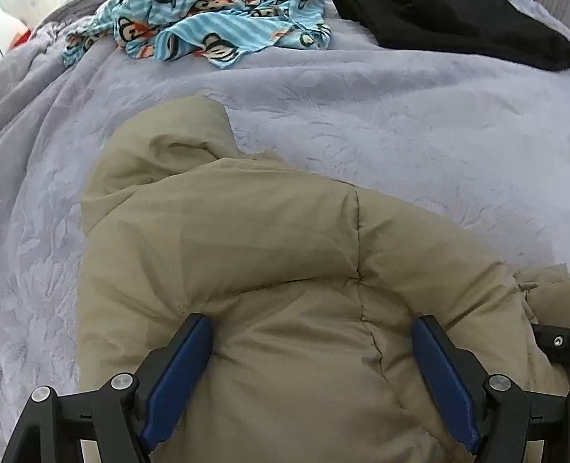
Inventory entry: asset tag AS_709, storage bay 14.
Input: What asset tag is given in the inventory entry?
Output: AS_709
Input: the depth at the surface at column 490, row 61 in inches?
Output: approximately 13.4 inches
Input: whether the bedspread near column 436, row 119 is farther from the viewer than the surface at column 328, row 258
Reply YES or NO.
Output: YES
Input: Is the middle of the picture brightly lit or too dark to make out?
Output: Brightly lit
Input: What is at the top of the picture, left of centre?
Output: It is a crumpled turquoise cloth with a colourful pattern.
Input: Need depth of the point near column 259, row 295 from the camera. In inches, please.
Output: approximately 4.9 inches
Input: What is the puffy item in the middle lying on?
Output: It is lying on a pale grey fabric surface.
